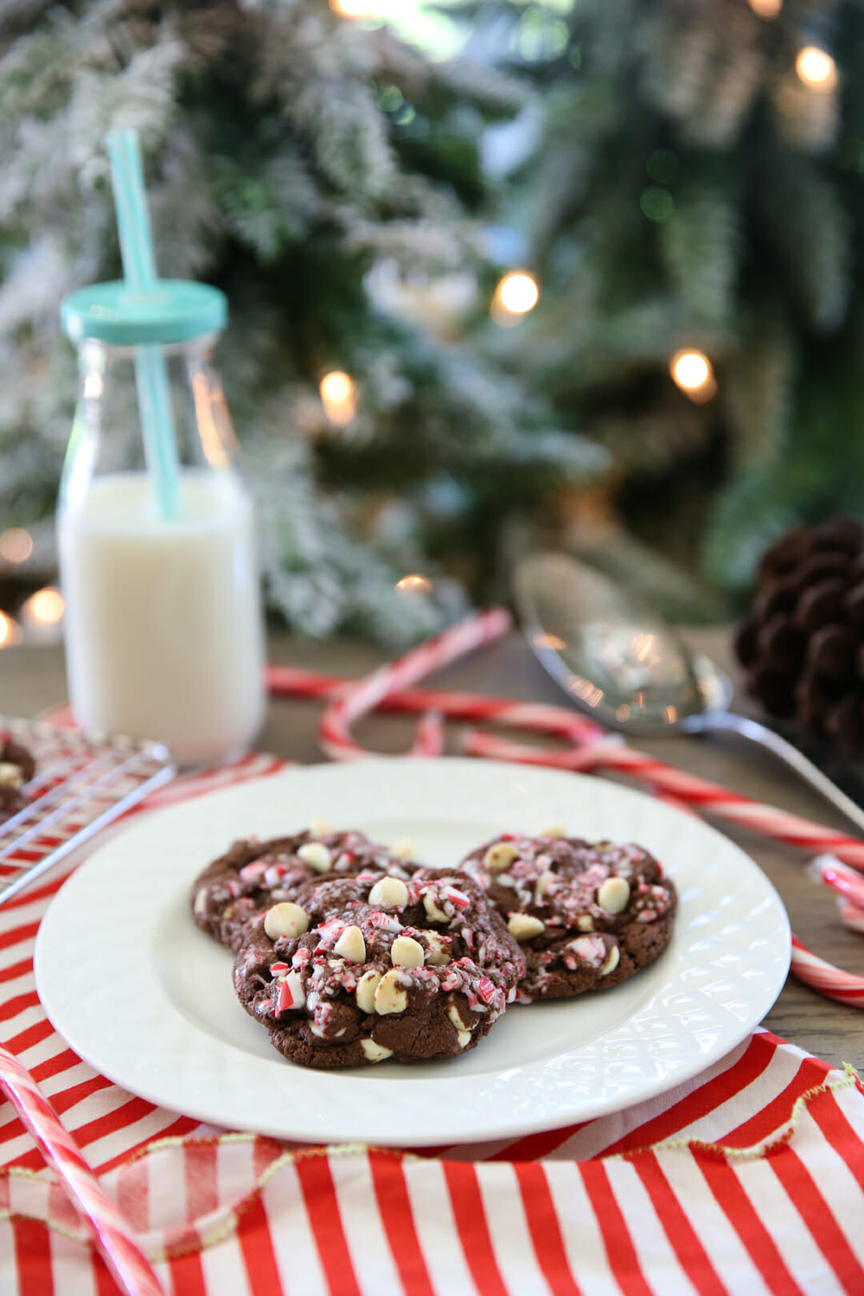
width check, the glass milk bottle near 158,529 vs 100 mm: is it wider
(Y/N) N
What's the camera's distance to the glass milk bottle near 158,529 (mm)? Estimated at 595 mm.
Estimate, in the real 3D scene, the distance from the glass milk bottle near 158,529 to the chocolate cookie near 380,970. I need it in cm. About 20.4 cm.
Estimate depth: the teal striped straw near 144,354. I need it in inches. Estimated at 22.7 in.
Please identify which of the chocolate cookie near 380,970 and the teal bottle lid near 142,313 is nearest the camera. Looks like the chocolate cookie.
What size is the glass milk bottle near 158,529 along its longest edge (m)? Estimated 0.155 m.
